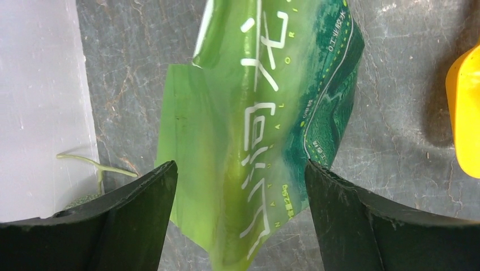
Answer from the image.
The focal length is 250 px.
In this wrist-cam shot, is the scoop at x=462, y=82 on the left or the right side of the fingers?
right
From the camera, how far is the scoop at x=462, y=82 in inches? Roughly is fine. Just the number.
8
